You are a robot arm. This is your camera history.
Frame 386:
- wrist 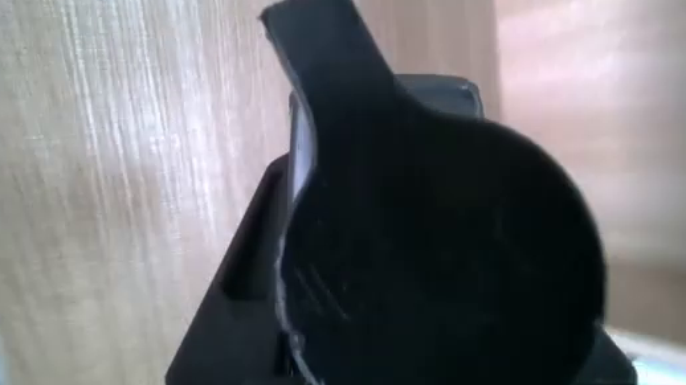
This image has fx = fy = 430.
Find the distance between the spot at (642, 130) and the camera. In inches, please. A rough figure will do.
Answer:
About 14 inches.
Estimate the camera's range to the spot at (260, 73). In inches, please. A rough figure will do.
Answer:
It's 12 inches away.
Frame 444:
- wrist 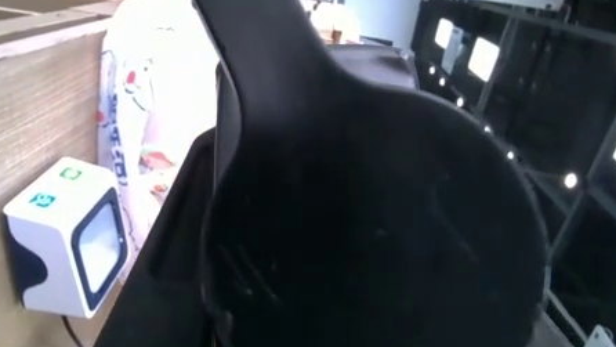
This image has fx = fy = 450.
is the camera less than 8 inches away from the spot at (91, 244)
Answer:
No
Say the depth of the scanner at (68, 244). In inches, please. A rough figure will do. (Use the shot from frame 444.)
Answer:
About 13 inches from the camera.
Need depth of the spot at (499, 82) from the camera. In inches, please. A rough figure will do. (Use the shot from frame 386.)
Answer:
Roughly 18 inches from the viewpoint.
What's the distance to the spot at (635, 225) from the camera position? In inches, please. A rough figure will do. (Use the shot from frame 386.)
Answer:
I'd estimate 15 inches.
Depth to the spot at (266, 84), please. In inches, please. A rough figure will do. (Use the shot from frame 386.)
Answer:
About 12 inches from the camera.
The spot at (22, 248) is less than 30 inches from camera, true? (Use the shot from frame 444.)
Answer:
Yes
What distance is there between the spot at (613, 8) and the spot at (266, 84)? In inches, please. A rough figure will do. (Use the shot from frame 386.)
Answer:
12 inches
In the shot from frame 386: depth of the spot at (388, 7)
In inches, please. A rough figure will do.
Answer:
15 inches or so.
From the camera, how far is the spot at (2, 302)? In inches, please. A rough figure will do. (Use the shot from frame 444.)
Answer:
Approximately 14 inches.
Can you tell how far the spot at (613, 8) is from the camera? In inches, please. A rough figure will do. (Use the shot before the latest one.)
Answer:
I'd estimate 15 inches.
